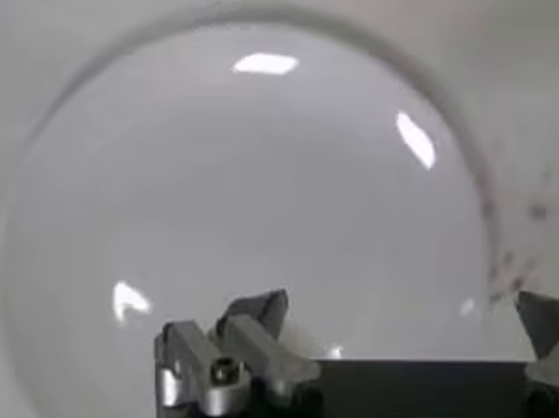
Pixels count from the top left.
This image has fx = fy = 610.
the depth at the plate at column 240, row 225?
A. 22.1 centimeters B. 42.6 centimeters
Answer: B
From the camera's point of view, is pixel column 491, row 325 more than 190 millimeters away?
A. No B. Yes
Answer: B
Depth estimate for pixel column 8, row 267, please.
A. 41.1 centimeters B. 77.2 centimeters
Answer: A
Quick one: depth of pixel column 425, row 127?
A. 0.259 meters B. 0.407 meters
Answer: B
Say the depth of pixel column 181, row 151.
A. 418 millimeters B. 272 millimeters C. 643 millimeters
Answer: A
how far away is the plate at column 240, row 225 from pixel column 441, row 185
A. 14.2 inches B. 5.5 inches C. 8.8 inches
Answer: B
